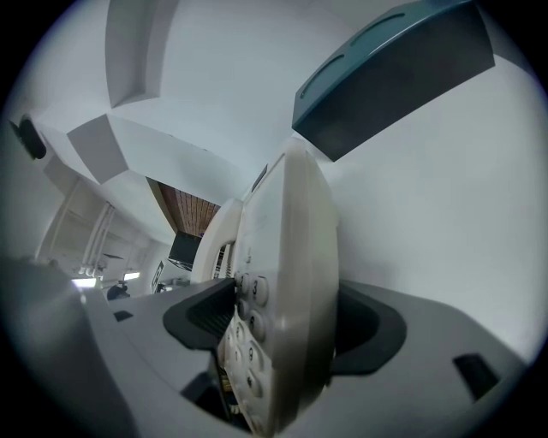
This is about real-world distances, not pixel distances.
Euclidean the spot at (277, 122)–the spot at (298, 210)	337 mm
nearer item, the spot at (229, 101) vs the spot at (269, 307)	The spot at (269, 307)
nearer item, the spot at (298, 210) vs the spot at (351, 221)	The spot at (298, 210)
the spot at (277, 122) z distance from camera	295 mm
